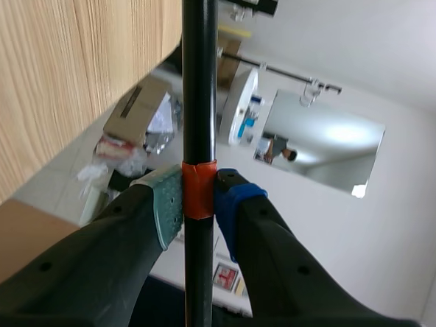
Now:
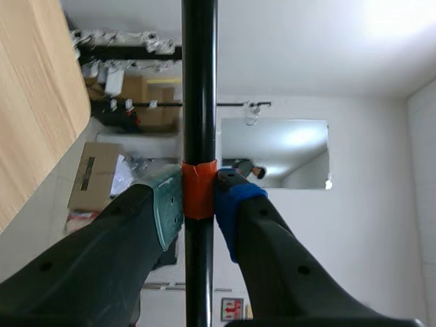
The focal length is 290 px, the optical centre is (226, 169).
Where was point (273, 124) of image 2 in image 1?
[328, 112]
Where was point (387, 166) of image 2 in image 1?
[430, 194]
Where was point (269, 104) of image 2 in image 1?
[339, 90]
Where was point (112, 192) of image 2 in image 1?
[149, 128]
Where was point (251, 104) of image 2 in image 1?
[319, 85]
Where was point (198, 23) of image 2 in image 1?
moved
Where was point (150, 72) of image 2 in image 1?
[226, 16]
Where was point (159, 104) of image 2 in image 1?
[223, 54]
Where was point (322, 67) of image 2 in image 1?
[405, 68]
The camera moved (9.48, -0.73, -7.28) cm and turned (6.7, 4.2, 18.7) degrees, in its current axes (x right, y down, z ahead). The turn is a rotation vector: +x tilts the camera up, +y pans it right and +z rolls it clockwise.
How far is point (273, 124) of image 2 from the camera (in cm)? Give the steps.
In image 1: (328, 112)
Lens distortion: small
Without the rotation = (328, 112) rotated by (-6.7, -4.2, -18.7) degrees = (286, 122)
Disparity in x = 286 - 273 = 13 px
Pixels from centre = 286 - 226 = 60 px
Depth = (focal length * move right - pixels from centre * move ahead) / disparity = (290 * 9.48 - 60 * (-7.28)) / 13 = (2749.2 - (-436.8)) / 13 = 3186 / 13 = 245.1 cm
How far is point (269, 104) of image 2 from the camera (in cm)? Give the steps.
In image 1: (339, 90)
Lens distortion: small
Without the rotation = (339, 90) rotated by (-6.7, -4.2, -18.7) degrees = (288, 99)
Disparity in x = 288 - 269 = 19 px
Pixels from centre = 288 - 226 = 62 px
Depth = (focal length * move right - pixels from centre * move ahead) / disparity = (290 * 9.48 - 62 * (-7.28)) / 19 = (2749.2 - (-451.36)) / 19 = 3200.56 / 19 = 168.5 cm
